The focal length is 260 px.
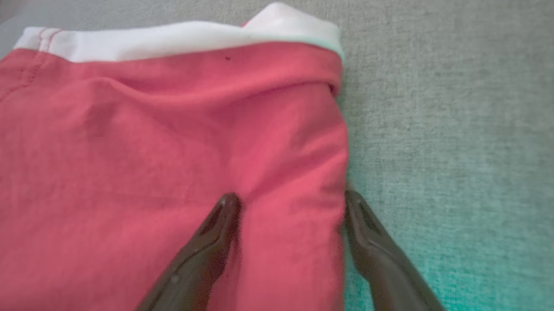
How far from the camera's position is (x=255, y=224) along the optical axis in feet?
0.301

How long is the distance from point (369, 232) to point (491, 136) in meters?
0.053

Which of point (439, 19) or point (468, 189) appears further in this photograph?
point (439, 19)

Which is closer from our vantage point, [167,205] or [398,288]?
[398,288]

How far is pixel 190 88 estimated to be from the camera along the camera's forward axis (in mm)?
111

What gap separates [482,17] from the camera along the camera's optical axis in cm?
9.9

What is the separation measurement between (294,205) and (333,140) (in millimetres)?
27

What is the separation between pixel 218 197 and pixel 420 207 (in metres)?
0.074

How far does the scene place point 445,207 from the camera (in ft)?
0.268

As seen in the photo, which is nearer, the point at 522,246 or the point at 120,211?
the point at 522,246

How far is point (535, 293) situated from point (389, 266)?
4.4 centimetres

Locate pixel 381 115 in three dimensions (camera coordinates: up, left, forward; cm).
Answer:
(1.5, -3.9, 10.0)

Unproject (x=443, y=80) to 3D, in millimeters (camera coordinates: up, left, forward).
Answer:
(28, -61, 96)

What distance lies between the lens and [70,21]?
9.49 inches

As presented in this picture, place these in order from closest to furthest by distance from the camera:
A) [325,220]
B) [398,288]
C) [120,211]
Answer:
[398,288], [325,220], [120,211]

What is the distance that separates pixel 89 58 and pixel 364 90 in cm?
12.2

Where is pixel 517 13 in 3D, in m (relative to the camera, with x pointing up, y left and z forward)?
(0.053, -0.089, 0.095)

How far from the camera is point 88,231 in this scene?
10.1 cm

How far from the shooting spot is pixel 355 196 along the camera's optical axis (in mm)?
90

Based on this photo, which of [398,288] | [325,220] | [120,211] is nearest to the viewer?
[398,288]

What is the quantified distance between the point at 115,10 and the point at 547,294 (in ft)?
0.959

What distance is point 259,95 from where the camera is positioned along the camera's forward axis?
0.330 feet

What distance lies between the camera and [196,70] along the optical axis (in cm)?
11.0
